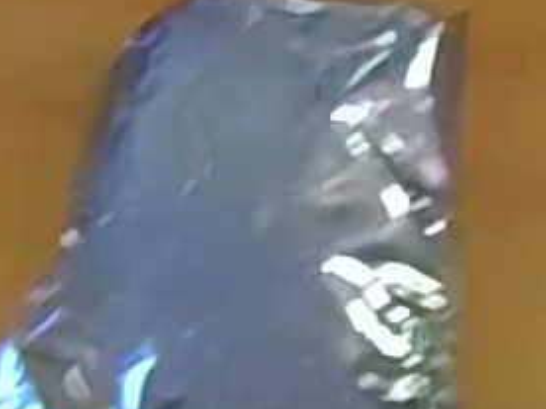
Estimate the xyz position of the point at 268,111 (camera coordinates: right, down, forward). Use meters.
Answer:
(-0.002, -0.030, 0.465)

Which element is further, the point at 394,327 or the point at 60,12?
the point at 60,12

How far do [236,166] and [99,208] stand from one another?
0.05 m

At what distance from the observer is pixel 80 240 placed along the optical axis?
43.5cm

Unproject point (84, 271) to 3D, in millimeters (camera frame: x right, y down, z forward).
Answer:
(-58, 21, 432)

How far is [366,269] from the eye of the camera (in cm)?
44.6

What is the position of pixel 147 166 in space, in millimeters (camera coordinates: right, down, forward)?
(-40, -12, 448)

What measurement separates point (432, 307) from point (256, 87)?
9.1 centimetres

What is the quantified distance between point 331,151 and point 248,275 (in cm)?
5.2

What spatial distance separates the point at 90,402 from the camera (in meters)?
0.42

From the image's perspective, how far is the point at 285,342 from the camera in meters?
0.43

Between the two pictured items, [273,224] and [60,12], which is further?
[60,12]

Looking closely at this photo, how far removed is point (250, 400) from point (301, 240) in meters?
0.06

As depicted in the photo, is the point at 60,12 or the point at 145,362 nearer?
the point at 145,362

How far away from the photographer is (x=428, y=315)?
44.2 centimetres

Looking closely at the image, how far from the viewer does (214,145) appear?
1.496ft

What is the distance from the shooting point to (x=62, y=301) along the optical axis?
42.8 centimetres

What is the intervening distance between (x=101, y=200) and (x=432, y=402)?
0.12 meters

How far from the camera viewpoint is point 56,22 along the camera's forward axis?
1.739 ft

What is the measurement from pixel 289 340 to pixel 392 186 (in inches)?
2.60

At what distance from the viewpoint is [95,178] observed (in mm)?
446
